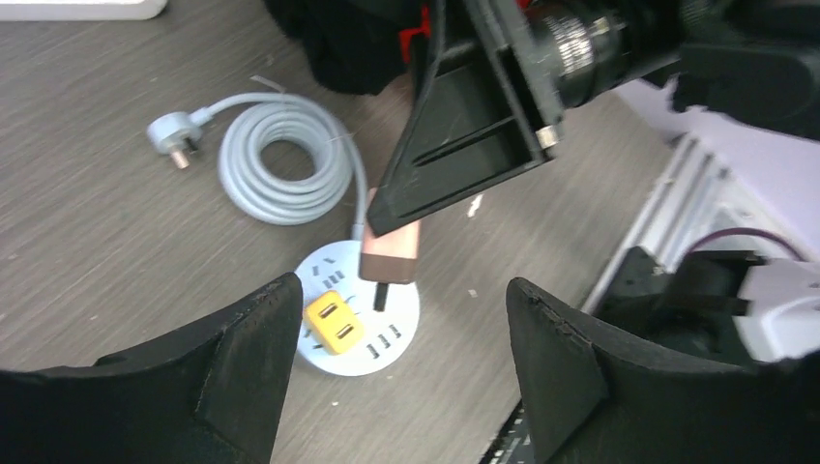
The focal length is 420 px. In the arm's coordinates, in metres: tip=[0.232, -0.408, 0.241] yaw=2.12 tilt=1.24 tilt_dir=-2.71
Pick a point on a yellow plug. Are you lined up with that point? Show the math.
Yellow plug: at (334, 323)
Going straight down, the gripper lands at: (337, 333)
Offset right in the picture: about -0.002 m
Offset up in the picture: about 0.006 m
Picture right, in the arm's axes = (cos(yaw), sin(yaw)) = (cos(2.12), sin(2.12)) = (-0.522, 0.853)
Picture up, in the arm's axes = (-sin(yaw), cos(yaw)) = (-0.853, -0.522)
Move = offset right * picture right + offset up * picture up = -0.002 * (-0.522, 0.853) + 0.006 * (-0.853, -0.522) = (-0.004, -0.005) m
New position = tip + move = (0.232, -0.408) + (-0.004, -0.005) = (0.228, -0.413) m
Distance to move = sqrt((-0.004)^2 + (-0.005)^2) = 0.006 m
Lined up (within 0.02 m)? 0.006 < 0.02, so yes
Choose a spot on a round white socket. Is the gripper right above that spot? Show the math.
Round white socket: at (329, 268)
Going straight down, the gripper lands at: (337, 333)
Offset right in the picture: about -0.002 m
Offset up in the picture: about 0.055 m
Picture right, in the arm's axes = (cos(yaw), sin(yaw)) = (cos(2.12), sin(2.12)) = (-0.522, 0.853)
Picture up, in the arm's axes = (-sin(yaw), cos(yaw)) = (-0.853, -0.522)
Move = offset right * picture right + offset up * picture up = -0.002 * (-0.522, 0.853) + 0.055 * (-0.853, -0.522) = (-0.046, -0.030) m
New position = tip + move = (0.232, -0.408) + (-0.046, -0.030) = (0.186, -0.438) m
Distance to move = sqrt((-0.046)^2 + (-0.030)^2) = 0.055 m
Lined up (within 0.02 m)? 0.055 >= 0.02, so no
